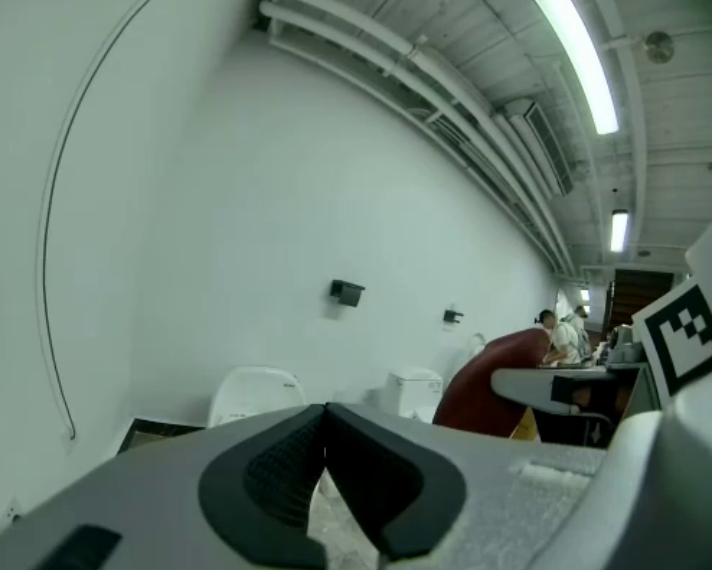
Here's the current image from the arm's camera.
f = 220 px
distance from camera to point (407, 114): 1.47 meters
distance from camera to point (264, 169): 1.04 meters
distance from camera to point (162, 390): 0.81 meters
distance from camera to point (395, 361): 1.60 meters
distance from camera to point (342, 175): 1.29 meters
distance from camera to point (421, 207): 1.65 meters
